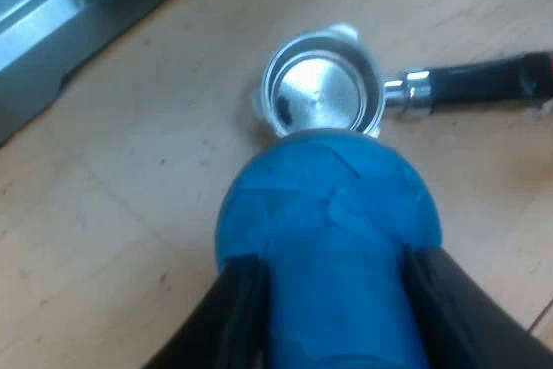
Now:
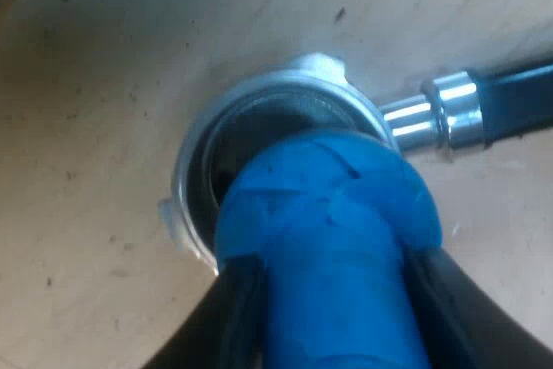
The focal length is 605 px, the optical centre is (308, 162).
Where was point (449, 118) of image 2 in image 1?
[412, 89]
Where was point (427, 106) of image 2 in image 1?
[400, 82]
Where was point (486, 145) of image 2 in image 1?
[431, 110]
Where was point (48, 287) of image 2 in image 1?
[162, 164]
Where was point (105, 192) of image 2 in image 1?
[206, 114]
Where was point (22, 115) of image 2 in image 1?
[167, 64]
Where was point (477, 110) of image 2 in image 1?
[428, 86]
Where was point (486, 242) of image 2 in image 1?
[435, 185]
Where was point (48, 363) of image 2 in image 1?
[152, 211]
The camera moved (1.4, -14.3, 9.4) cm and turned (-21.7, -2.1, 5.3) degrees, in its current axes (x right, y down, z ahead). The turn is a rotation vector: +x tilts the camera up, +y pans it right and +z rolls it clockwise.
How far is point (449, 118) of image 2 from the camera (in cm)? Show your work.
In image 1: (412, 89)
Lens distortion: small
Corrected for the turn = (412, 89) rotated by (21.7, 2.1, -5.3) degrees = (431, -181)
Parallax in y = -181 - 118 = -299 px
Pixels from centre = -181 - 162 = -343 px
Depth = (focal length * move down - pixels from centre * move ahead) / parallax = (605 * (-14.3) - (-343) * 9.4) / (-299) = (-8651.5 - (-3224.2)) / (-299) = -5427.3 / (-299) = 18.2 cm
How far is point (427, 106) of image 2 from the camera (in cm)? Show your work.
In image 1: (400, 82)
Lens distortion: small
Corrected for the turn = (400, 82) rotated by (21.7, 2.1, -5.3) degrees = (417, -189)
Parallax in y = -189 - 106 = -295 px
Pixels from centre = -189 - 162 = -351 px
Depth = (focal length * move down - pixels from centre * move ahead) / parallax = (605 * (-14.3) - (-351) * 9.4) / (-295) = (-8651.5 - (-3299.4)) / (-295) = -5352.1 / (-295) = 18.1 cm
